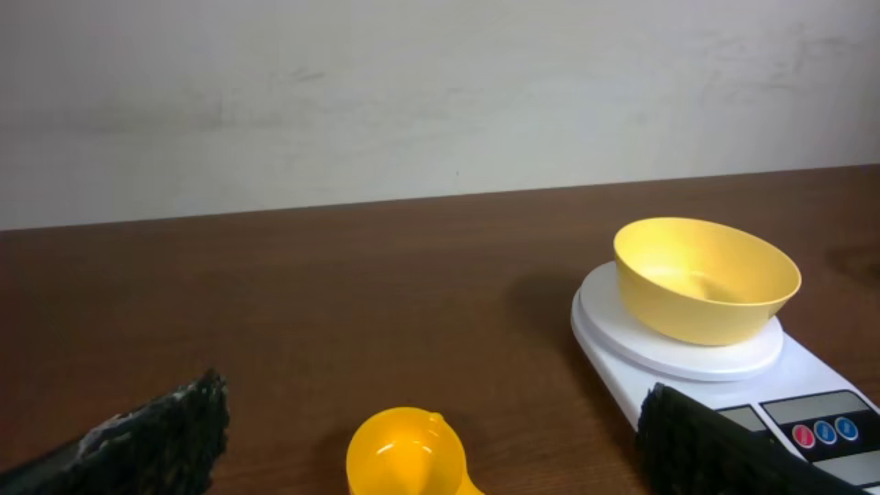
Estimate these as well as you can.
> I'm aiming for the TARE button at (802, 435): left or right from here?
Right.
> With respect to the gripper, is the blue MODE button at (844, 425) located on the left or on the right?
Right.
> How far does the arm still need to advance before the fingertips are even with the yellow scoop at (404, 459)?
10.7 centimetres.
> Left/right offset of the white scale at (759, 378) with respect to the end effector?
21.6 centimetres to the right.
> Before grasping the yellow scoop at (404, 459), what lateral and vertical alignment move is needed?
2.0 centimetres to the left, 15.2 centimetres down.
> Measure the gap from the fingertips to the bowl at (707, 279).
34.7 centimetres.
> vertical gripper-frame offset to the TARE button at (802, 435)?
14.5 centimetres down.
> In gripper-forward terms, how far away is the blue MODE button at (844, 425) from the tips?
12.5 centimetres.
